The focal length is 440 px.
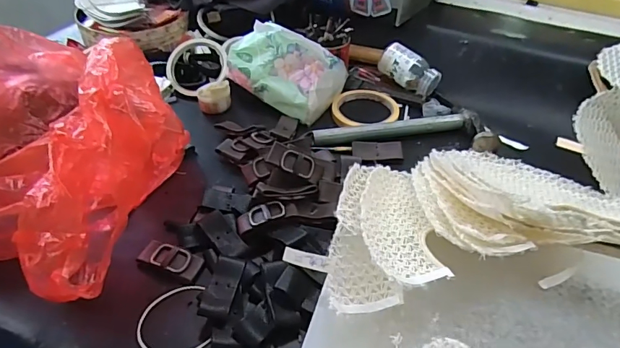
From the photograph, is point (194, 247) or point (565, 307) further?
point (194, 247)

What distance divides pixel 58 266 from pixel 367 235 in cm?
24.4

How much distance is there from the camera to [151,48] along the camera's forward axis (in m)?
0.686

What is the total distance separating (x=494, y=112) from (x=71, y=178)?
0.542m

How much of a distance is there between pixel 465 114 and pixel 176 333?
1.445 feet

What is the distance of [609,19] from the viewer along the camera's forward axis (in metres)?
0.663

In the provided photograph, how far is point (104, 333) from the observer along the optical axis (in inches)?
14.59

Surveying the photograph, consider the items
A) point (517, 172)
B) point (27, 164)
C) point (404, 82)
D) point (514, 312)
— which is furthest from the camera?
point (404, 82)

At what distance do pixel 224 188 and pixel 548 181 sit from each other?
37.9cm

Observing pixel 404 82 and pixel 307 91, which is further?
pixel 404 82

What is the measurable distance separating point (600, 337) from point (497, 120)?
359mm

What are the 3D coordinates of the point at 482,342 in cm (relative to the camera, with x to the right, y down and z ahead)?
(12.9, 12.7, 33.0)

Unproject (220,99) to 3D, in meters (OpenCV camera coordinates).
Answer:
(-0.124, -0.103, 0.607)

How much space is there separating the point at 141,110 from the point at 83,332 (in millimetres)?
194

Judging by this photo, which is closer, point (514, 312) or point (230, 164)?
point (514, 312)

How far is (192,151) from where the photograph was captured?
1.819 feet

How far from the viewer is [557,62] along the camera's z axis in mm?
609

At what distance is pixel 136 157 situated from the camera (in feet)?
1.243

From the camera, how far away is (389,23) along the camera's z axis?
0.665 metres

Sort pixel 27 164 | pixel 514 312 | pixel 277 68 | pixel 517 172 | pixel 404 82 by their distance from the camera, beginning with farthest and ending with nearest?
pixel 404 82
pixel 277 68
pixel 517 172
pixel 27 164
pixel 514 312

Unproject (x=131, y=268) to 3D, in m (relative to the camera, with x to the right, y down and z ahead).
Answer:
(-0.174, 0.092, 0.427)

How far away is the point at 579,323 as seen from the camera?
0.343m

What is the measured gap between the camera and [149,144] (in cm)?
38.1
